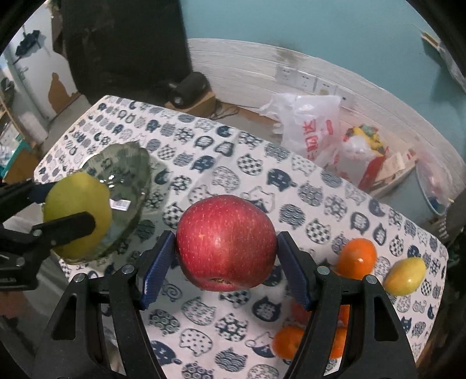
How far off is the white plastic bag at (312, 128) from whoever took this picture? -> Close to 0.573 meters.
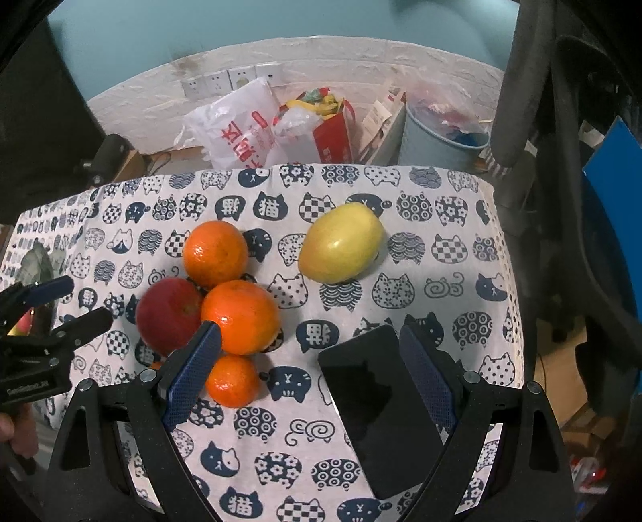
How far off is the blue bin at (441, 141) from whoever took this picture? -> Close to 0.454 meters.
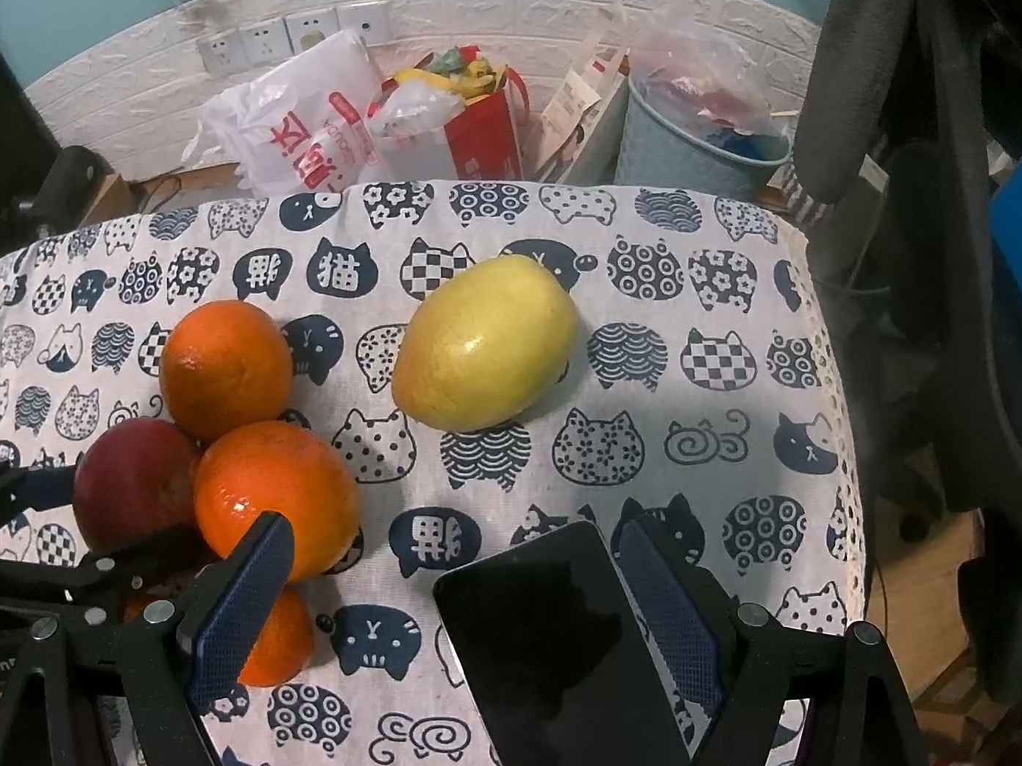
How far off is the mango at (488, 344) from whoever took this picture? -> Close to 0.156 meters.
